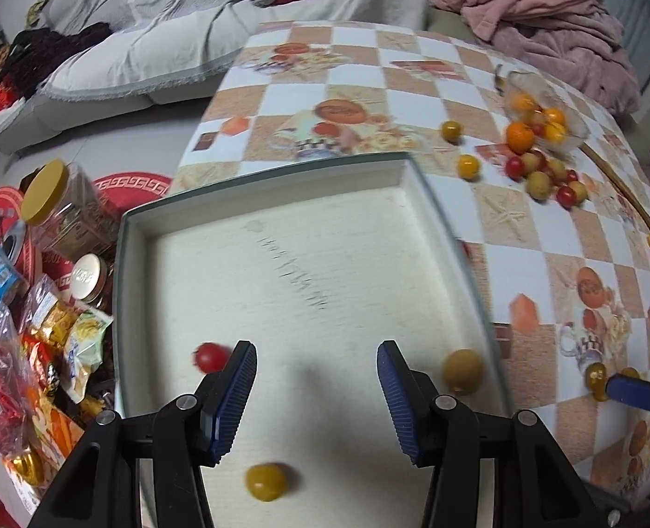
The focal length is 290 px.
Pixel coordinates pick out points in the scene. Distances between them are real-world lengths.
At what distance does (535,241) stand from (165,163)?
1.155m

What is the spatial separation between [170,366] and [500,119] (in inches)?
16.12

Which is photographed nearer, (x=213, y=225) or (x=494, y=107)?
(x=213, y=225)

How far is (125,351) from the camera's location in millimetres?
130

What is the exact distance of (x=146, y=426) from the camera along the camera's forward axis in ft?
0.212

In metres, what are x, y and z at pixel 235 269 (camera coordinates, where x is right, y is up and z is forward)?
(-0.059, -0.003, 0.182)

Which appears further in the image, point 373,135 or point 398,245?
point 373,135

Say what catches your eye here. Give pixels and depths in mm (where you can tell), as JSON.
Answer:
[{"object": "red tomato", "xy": [210, 358], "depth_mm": 143}, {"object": "yellow fruit", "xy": [266, 482], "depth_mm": 115}, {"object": "shallow white tray", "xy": [268, 188], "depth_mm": 189}, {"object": "tan round fruit", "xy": [464, 370], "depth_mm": 141}, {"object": "pink blanket", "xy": [546, 16]}]

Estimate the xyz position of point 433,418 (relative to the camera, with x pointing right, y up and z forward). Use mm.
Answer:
(33, -46, 73)

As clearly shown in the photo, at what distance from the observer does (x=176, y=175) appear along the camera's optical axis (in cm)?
22.4

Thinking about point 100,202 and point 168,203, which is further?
point 100,202

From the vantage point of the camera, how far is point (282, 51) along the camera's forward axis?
31.5 centimetres

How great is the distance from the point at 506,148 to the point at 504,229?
0.114m

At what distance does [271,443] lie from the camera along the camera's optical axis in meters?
0.139

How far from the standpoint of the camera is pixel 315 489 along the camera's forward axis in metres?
0.128

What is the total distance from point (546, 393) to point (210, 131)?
0.373 m

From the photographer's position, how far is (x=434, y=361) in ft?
0.528

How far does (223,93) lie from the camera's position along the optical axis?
0.896 feet
